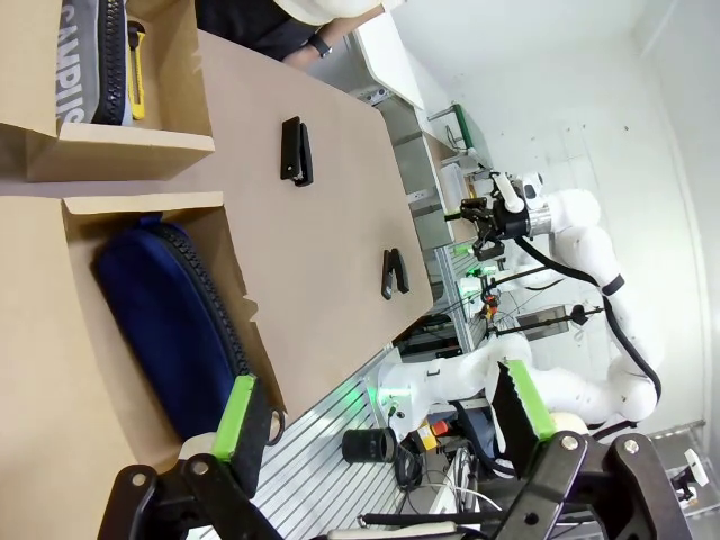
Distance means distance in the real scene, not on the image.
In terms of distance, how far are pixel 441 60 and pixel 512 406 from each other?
3.730m

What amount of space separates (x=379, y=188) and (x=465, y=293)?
1.152 meters

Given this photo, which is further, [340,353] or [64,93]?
[340,353]

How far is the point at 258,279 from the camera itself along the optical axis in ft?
1.790

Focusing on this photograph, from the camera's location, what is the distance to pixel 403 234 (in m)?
1.064

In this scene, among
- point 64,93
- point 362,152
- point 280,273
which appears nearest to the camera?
point 64,93

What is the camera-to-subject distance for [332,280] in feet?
2.342

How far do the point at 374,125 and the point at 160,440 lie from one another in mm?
945

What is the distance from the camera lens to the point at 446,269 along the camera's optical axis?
6.403 ft

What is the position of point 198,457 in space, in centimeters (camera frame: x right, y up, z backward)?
(-4.2, -4.7, -9.3)

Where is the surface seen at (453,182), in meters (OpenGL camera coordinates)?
(0.502, 0.502, -2.122)

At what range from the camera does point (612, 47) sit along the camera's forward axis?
9.226 ft

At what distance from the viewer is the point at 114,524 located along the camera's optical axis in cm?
6.8

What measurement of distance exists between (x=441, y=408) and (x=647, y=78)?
11.633ft

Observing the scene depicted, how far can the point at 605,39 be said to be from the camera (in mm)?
2812

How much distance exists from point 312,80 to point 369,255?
40.1 cm

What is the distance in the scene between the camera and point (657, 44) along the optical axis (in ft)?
7.832

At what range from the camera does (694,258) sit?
105.83 inches

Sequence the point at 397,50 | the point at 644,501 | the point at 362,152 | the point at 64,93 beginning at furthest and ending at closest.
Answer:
the point at 397,50
the point at 362,152
the point at 64,93
the point at 644,501

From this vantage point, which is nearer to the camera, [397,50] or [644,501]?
[644,501]

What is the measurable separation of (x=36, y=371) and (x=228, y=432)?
188 millimetres

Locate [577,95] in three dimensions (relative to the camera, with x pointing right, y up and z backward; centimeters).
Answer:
(194.0, 161.8, -304.3)
